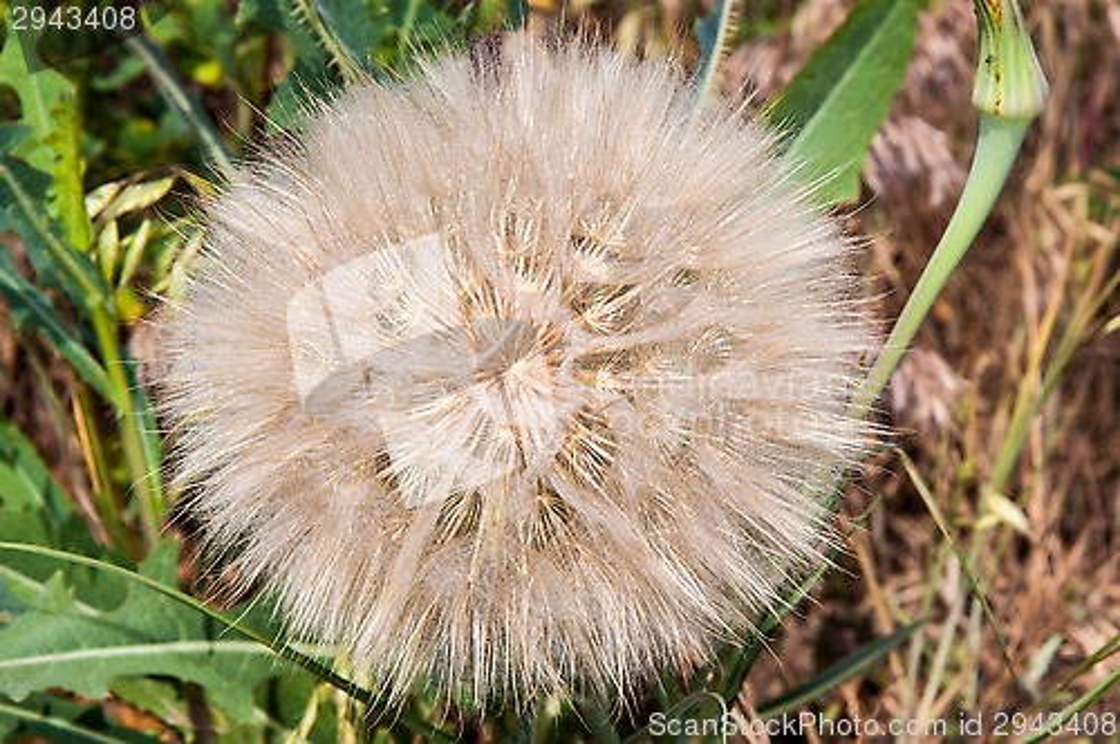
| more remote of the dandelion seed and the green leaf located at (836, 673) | green leaf |
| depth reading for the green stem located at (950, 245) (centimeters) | 26.6 |
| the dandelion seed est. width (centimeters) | 8.6 |
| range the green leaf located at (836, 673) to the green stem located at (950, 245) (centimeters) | 7.6 |
